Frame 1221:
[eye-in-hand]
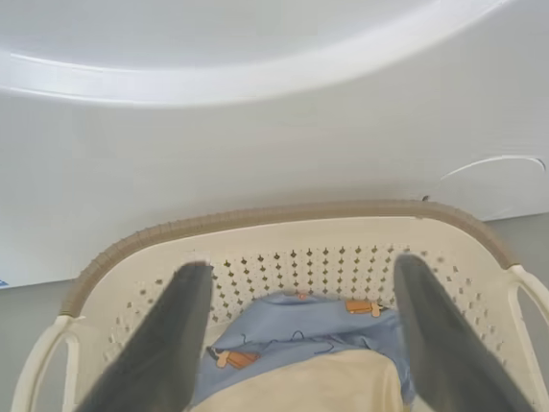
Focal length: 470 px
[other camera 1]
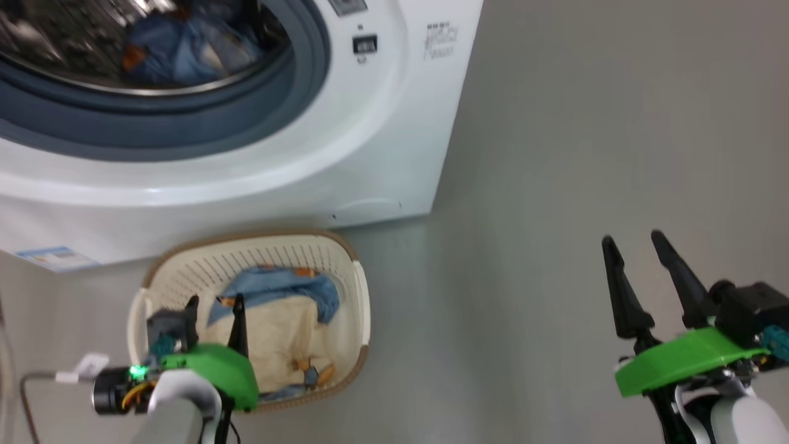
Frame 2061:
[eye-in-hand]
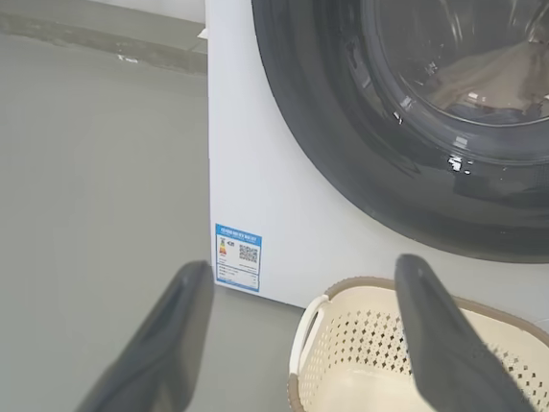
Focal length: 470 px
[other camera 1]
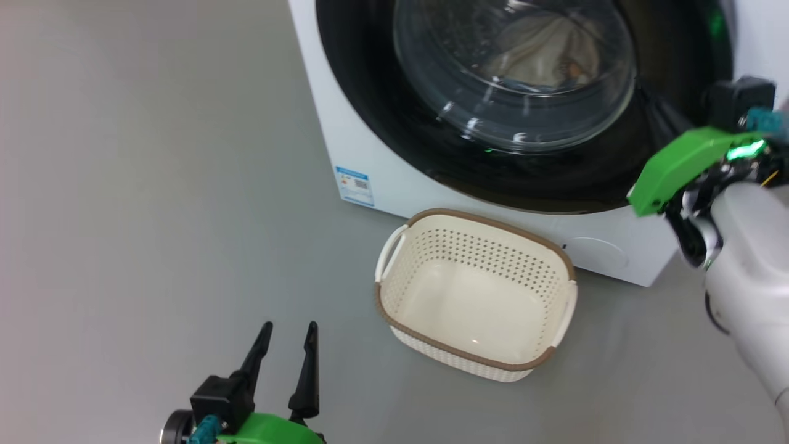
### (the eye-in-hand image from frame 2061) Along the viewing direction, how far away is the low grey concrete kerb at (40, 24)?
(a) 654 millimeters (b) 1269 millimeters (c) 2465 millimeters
b

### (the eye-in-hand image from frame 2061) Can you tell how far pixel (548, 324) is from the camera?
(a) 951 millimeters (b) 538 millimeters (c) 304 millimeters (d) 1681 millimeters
b

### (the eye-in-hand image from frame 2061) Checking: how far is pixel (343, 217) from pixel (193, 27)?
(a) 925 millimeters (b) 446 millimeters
a

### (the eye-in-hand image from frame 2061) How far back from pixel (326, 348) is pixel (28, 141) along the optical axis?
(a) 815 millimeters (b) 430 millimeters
b

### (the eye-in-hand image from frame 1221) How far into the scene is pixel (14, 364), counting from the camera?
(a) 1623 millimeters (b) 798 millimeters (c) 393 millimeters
c

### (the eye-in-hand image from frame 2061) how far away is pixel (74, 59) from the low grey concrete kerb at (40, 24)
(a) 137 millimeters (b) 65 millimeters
a

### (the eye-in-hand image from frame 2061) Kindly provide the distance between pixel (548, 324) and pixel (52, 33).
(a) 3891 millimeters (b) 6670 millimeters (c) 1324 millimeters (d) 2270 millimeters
c

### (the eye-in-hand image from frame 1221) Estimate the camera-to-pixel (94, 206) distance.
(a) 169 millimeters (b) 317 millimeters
b

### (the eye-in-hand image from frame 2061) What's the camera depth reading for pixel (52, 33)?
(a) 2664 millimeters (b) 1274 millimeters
b

